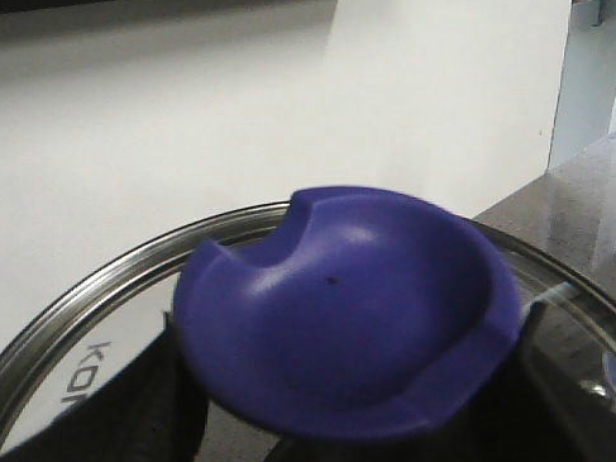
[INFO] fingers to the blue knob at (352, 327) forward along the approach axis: 0.3 in
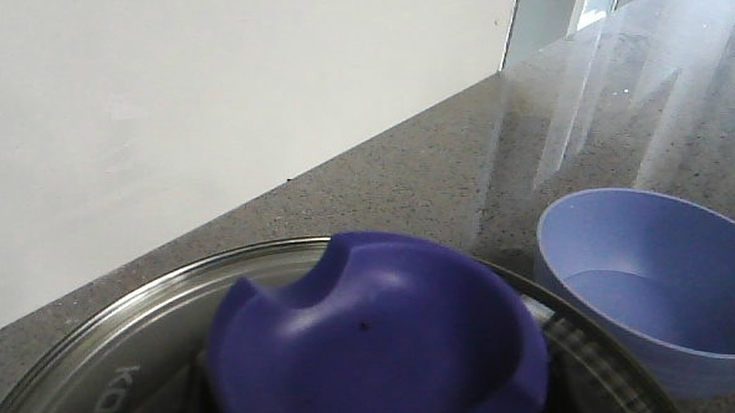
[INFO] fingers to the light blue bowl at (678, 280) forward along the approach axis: 10.4 in
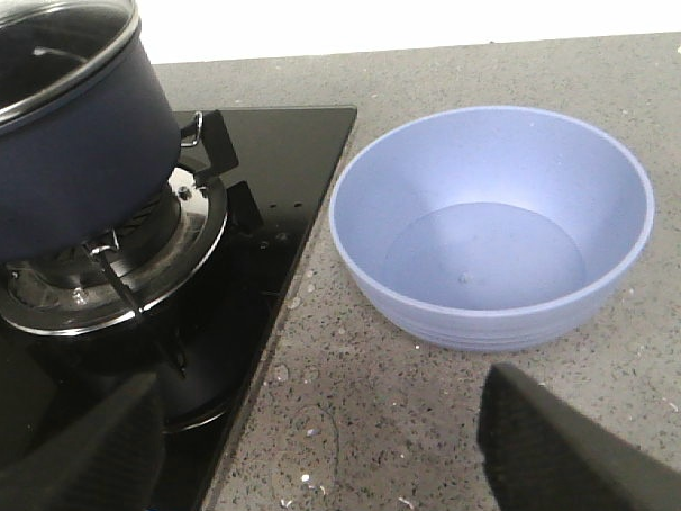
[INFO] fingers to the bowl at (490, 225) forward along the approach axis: 8.3 in
